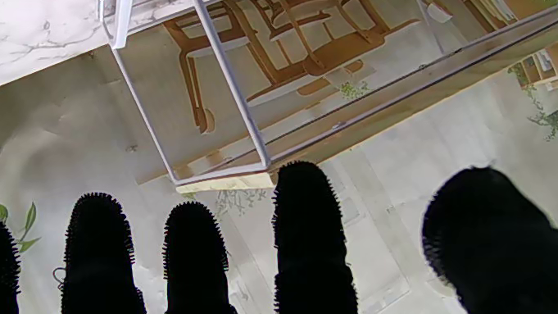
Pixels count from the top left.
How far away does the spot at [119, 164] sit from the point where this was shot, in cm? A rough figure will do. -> The depth is 69 centimeters.
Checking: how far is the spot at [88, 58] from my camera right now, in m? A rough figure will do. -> 0.70 meters or so.
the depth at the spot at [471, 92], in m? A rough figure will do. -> About 0.94 meters from the camera.
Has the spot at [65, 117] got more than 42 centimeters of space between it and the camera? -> yes
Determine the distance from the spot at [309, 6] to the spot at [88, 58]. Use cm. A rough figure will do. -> Roughly 44 centimeters.
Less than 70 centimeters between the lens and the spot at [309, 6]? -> no
